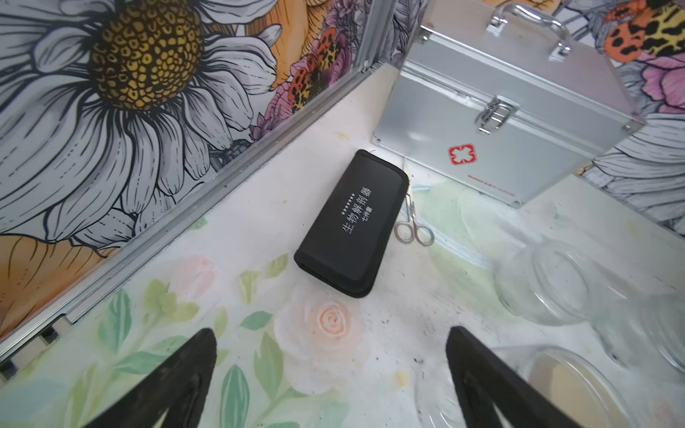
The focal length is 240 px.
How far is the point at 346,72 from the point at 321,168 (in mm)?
299

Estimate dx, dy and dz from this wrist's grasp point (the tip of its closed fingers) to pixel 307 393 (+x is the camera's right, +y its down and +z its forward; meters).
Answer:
(-0.024, 0.101, 0.112)

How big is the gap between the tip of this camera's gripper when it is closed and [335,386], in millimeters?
155

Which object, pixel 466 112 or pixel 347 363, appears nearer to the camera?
pixel 347 363

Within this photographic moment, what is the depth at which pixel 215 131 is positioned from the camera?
29.0 centimetres

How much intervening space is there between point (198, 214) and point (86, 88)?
141 mm

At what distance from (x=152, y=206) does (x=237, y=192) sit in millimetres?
89

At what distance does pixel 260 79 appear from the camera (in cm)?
31.2

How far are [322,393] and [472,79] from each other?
0.33 meters

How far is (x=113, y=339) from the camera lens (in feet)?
0.67

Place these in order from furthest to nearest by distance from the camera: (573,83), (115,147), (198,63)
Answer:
(573,83), (198,63), (115,147)

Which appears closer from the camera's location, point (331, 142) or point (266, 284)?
point (266, 284)

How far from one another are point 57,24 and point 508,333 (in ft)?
1.47

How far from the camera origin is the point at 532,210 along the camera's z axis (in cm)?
37.5

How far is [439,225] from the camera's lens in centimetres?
32.3

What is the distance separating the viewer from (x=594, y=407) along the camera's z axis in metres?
0.24

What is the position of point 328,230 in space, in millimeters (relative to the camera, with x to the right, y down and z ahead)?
(-7, 23, 263)

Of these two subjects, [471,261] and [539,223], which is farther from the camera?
[539,223]

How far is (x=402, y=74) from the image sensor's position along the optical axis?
0.942 feet

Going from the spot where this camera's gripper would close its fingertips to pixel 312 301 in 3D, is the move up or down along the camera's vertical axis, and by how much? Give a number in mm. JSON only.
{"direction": "down", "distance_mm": 40}

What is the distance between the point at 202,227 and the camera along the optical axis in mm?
266

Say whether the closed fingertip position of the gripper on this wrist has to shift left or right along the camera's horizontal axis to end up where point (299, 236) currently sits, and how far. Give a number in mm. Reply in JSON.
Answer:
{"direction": "left", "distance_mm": 42}

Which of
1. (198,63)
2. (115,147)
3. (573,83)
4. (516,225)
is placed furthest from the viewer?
(516,225)

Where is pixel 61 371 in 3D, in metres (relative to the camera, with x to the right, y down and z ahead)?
(-0.215, 0.122, 0.189)

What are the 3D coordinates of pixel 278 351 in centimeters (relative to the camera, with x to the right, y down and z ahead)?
(-5.2, 12.3, 21.9)

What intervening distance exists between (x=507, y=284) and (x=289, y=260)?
0.25m

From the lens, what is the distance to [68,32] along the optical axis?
14.7 cm
